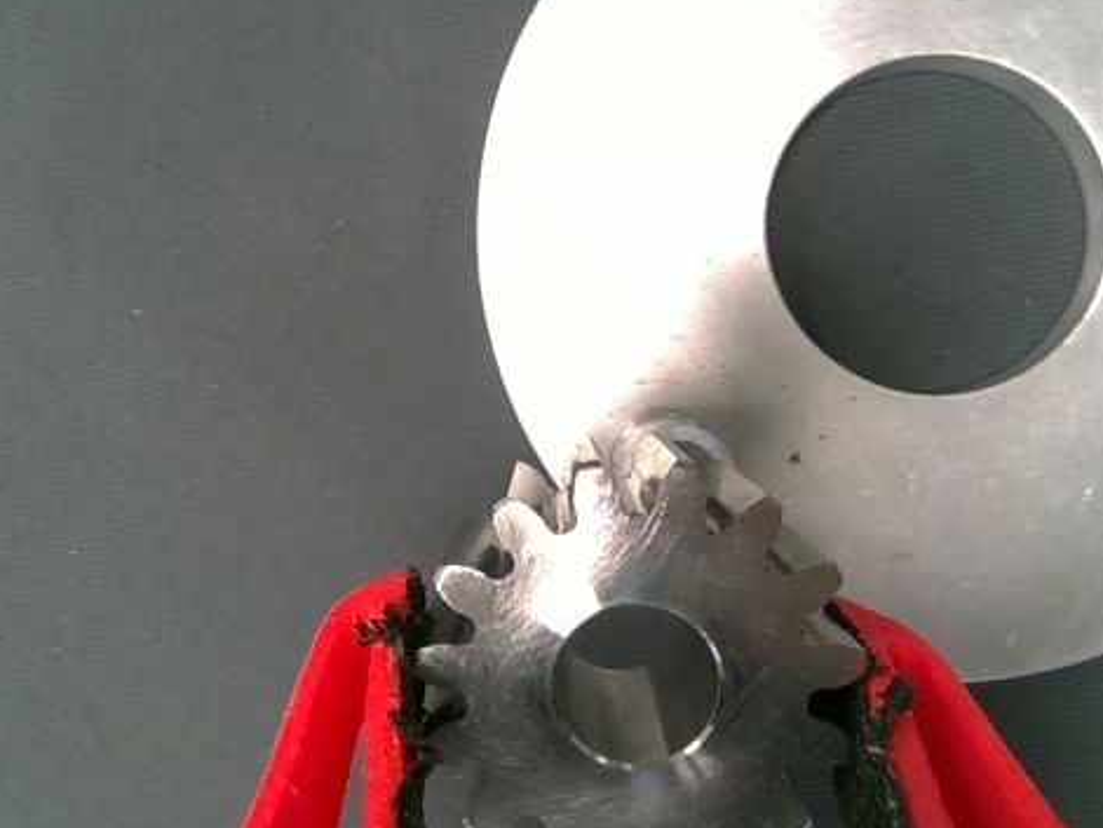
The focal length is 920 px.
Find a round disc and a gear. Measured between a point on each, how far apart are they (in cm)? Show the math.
Round disc: at (1043, 514), depth ≈ 13.4 cm
Gear: at (641, 667), depth ≈ 8.2 cm
Offset across the image ≈ 6.6 cm
Depth offset = 13.4 - 8.2 = 5.2 cm
Total distance = √(offset across the image² + depth offset²) = √(6.6² + 5.2²) = 8.4 cm
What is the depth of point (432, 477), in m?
0.15
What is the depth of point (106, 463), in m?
0.15
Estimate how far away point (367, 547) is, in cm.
14.7
